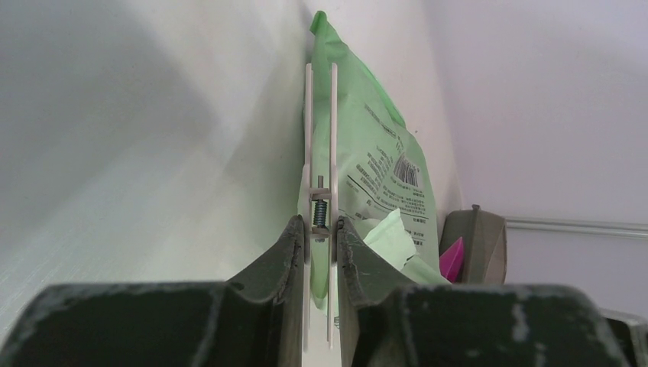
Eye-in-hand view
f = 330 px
For alignment with the green bag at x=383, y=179, is a left correction of the hand required? Return a boolean.
=> False
If the gripper moves 19 cm in the direction it points, is it still short of the green bag, or not? Return a boolean.
=> False
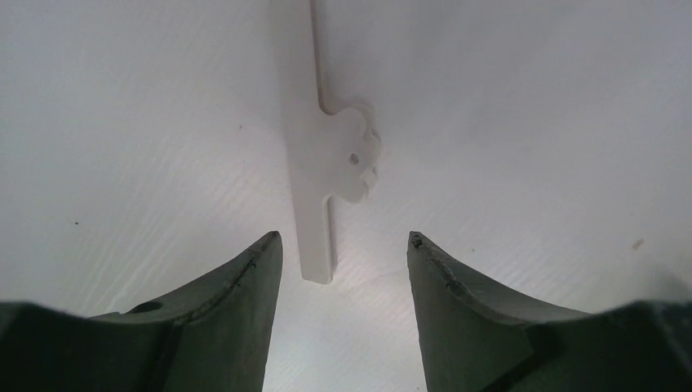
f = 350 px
If the gripper moves 2 cm in the direction it points, is it still short of the white clip, or not? Return a boolean.
=> True
